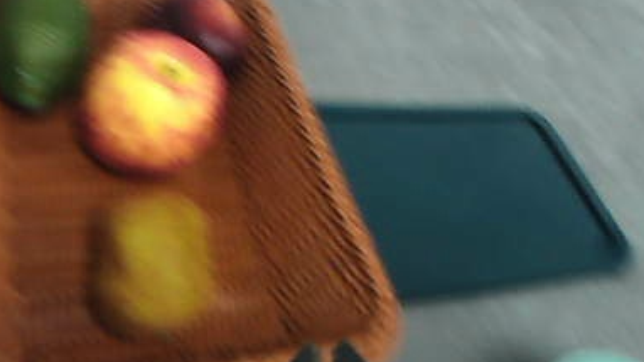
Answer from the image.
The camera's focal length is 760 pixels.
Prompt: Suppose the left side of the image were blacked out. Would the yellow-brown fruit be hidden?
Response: yes

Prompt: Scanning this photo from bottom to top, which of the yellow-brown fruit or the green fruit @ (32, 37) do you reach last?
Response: the green fruit

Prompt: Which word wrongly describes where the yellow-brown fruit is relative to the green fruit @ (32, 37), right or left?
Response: left

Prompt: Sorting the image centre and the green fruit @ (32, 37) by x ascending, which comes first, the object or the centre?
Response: the object

